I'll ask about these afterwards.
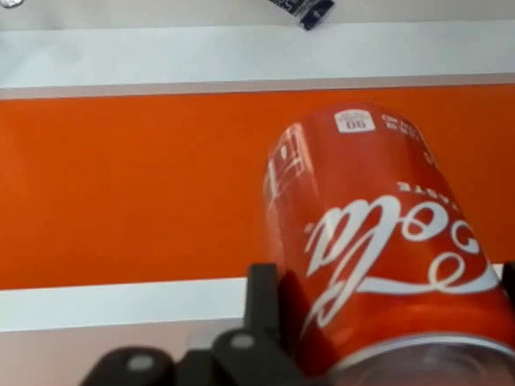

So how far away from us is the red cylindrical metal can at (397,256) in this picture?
14 centimetres
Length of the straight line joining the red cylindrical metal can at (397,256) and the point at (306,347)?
3 centimetres
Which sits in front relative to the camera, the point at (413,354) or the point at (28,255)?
The point at (413,354)
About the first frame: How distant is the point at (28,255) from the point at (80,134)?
16 centimetres
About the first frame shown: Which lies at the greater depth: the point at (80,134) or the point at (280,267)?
The point at (80,134)
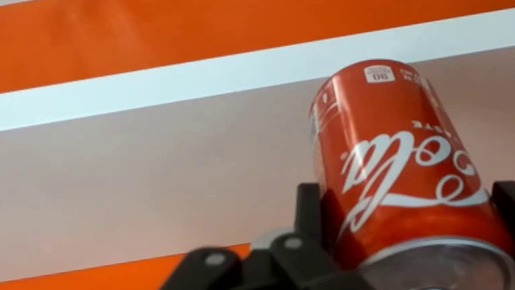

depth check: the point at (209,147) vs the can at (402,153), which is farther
The point at (209,147)
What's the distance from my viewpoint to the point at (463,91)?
27 centimetres
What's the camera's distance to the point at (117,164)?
31 centimetres
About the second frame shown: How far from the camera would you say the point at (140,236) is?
40 centimetres
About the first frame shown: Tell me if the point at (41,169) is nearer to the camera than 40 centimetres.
Nope
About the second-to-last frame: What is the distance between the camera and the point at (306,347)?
14 centimetres
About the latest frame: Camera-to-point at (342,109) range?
18 centimetres
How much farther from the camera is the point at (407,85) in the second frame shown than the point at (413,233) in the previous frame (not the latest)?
3 centimetres
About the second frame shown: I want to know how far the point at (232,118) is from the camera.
28 centimetres
